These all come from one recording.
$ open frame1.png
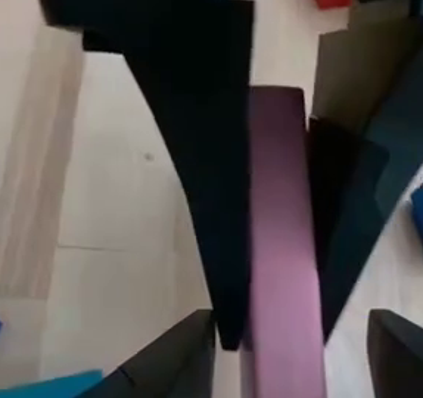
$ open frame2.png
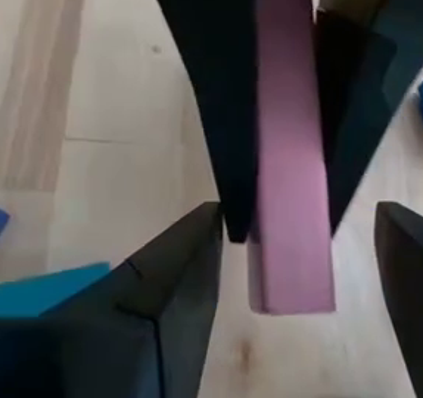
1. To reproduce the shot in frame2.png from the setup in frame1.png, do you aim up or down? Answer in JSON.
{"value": "down"}
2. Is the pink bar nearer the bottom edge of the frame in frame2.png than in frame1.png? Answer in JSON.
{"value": "no"}
